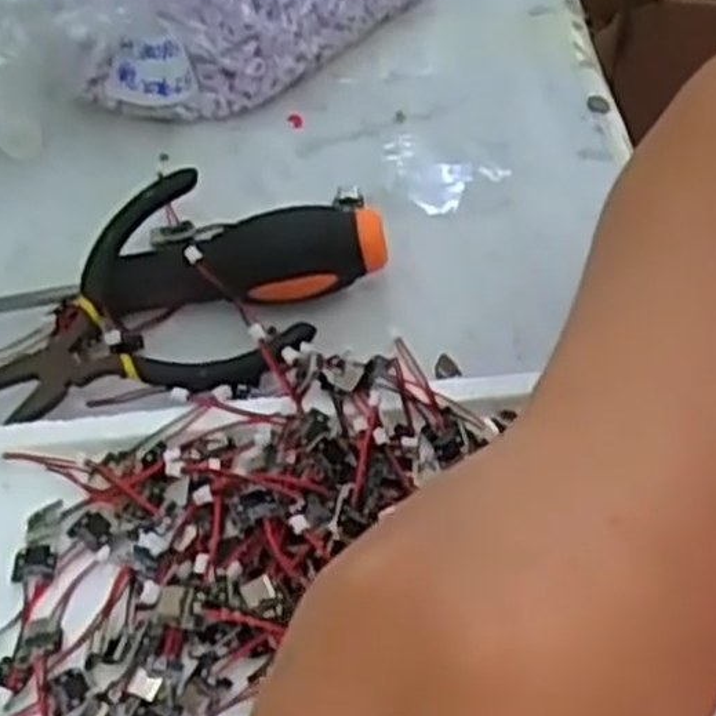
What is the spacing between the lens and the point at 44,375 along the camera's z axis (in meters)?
0.361

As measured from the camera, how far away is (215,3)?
454 mm

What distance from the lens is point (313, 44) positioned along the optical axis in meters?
0.463

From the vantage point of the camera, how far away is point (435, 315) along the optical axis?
15.12 inches

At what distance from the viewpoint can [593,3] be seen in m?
1.148

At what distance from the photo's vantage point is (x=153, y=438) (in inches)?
13.24

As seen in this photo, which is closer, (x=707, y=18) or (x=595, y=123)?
(x=595, y=123)

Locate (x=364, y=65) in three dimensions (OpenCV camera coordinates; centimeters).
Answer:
(0.4, -13.2, 48.1)

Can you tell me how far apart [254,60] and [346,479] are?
8.70 inches

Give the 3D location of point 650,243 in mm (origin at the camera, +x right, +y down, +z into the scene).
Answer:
(82, -32, 291)

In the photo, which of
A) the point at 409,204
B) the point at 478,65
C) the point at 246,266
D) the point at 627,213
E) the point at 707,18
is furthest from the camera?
the point at 707,18

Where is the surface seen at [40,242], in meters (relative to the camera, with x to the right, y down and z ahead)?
(-0.126, -0.046, 0.429)

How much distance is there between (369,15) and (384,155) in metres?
0.084

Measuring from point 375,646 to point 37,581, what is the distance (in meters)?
0.186

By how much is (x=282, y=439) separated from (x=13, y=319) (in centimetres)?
12.6

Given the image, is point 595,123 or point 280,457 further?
point 595,123

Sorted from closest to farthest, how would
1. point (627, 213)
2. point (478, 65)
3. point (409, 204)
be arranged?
point (627, 213) → point (409, 204) → point (478, 65)

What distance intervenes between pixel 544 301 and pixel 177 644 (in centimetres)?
18.4

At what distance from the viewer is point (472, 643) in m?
0.148

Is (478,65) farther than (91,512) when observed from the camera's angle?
Yes

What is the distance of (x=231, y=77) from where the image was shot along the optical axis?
0.455m

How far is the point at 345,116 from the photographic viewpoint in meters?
0.458

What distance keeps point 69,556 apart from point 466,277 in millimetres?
174
